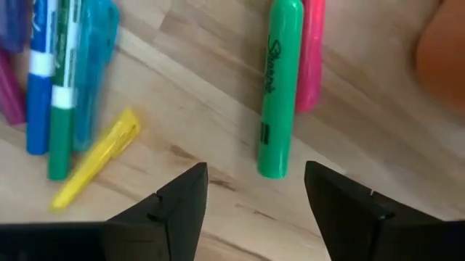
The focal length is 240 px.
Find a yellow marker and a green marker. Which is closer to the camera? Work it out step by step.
Yellow marker: at (113, 141), depth ≈ 13.4 cm
Green marker: at (286, 17), depth ≈ 11.2 cm
Comparison: 11.2 < 13.4
Closer: green marker
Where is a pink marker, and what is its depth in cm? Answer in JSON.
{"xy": [309, 83], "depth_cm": 12.8}
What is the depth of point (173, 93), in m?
0.137
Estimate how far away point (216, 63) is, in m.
0.132
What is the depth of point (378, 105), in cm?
14.5
